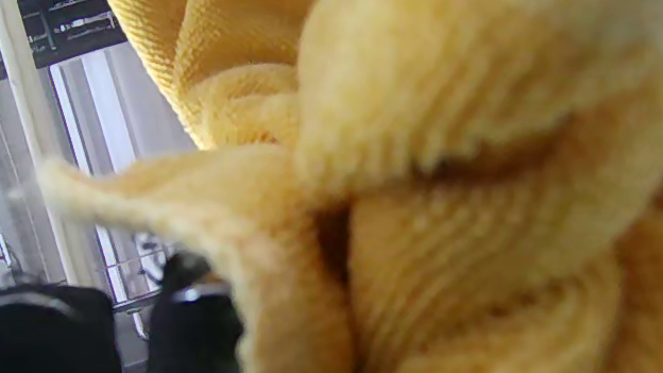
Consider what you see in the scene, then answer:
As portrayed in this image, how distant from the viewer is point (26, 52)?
31.9cm

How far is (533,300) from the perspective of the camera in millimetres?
55

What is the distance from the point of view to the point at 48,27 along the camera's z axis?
0.53m

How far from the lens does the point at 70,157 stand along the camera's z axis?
535 mm

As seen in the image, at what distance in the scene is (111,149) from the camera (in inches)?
21.11

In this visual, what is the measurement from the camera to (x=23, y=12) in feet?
1.72

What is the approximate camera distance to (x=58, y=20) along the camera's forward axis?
1.749 feet

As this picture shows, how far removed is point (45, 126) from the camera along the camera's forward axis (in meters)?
0.32

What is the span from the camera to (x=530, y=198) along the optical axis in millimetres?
53
